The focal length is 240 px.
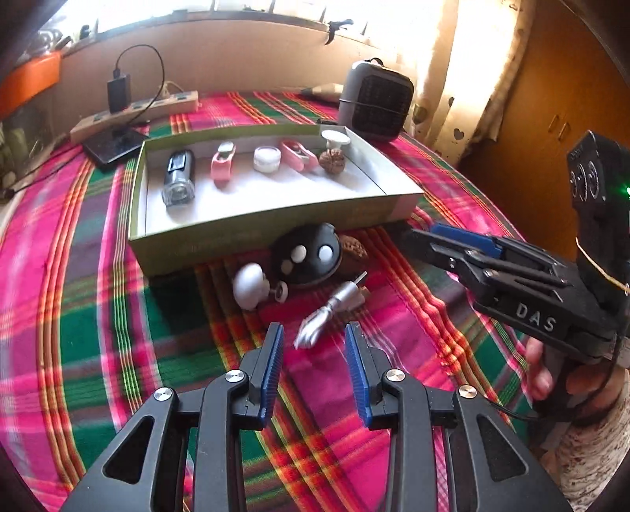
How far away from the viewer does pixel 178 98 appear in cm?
29.8

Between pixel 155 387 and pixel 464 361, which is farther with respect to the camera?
pixel 464 361

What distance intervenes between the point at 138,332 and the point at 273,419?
9.0 centimetres

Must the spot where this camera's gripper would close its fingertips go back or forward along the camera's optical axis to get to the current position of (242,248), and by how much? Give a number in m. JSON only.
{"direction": "forward", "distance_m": 0.023}

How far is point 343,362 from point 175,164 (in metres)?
0.21

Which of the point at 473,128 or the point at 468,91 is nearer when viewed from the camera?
the point at 468,91

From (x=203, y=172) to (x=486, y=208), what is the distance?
1.397 ft

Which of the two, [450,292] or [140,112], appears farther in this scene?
[140,112]

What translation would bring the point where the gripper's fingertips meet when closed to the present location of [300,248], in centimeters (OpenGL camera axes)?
(-0.9, 4.7, -2.1)

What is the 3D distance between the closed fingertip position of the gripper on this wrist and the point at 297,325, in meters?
0.01

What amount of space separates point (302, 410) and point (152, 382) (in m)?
0.08

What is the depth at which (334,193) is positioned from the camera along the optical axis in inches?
8.99

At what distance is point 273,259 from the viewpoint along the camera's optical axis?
0.16 meters

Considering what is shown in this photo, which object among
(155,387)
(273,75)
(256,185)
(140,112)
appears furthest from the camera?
(273,75)

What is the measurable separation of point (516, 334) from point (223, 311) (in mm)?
262

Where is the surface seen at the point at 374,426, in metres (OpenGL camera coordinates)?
(0.019, -0.052, -0.065)

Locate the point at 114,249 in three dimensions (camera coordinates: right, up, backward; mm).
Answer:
(-150, 14, -136)

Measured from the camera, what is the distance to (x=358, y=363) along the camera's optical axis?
8.6 cm

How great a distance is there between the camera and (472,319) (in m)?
0.17

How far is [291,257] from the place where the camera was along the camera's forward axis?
0.499ft

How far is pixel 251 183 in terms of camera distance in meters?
0.21

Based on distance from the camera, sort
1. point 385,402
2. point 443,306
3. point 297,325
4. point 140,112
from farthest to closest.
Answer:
point 140,112
point 443,306
point 297,325
point 385,402

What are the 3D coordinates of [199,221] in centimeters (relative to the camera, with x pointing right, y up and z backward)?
(-6.3, 2.5, -12.0)

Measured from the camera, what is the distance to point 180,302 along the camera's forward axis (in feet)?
0.42

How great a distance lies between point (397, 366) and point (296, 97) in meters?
0.58

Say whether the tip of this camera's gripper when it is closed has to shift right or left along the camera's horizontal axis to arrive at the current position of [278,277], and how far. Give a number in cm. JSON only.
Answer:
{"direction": "left", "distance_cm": 2.2}

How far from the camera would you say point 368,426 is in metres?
0.07
